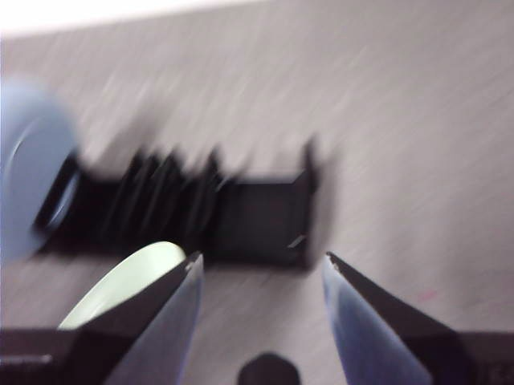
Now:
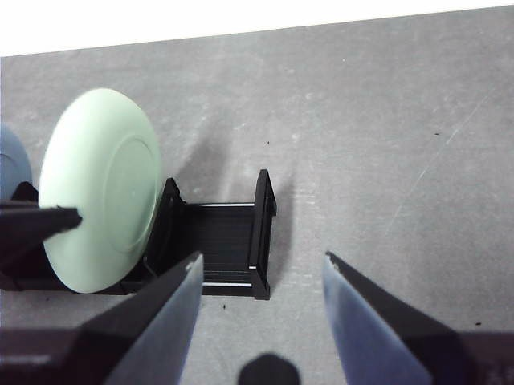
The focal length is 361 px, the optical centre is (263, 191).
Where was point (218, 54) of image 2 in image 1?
[257, 18]
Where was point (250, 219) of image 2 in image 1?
[290, 192]
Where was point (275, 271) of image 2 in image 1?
[317, 246]
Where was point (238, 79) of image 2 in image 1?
[278, 45]
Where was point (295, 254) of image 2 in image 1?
[339, 230]
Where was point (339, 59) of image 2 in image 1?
[389, 19]
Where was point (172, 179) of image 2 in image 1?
[211, 150]
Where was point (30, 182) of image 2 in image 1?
[73, 154]
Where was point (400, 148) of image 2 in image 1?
[458, 116]
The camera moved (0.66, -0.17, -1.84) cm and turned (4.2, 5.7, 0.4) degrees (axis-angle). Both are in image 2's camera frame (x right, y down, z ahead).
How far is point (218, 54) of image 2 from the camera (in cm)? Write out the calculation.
In image 1: (257, 18)
Lens distortion: small
With the camera's turn undone = (257, 18) rotated by (-4.2, -5.7, -0.4) degrees = (221, 49)
Shift in y = 49 − 54 = -5 px, too small to triangulate
Depth ≈ 67.4 cm
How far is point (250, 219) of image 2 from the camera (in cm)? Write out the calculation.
In image 1: (290, 192)
Lens distortion: small
With the camera's turn undone = (290, 192) rotated by (-4.2, -5.7, -0.4) degrees = (254, 218)
Shift in x = 254 − 250 = 4 px, too small to triangulate
Depth ≈ 44.7 cm
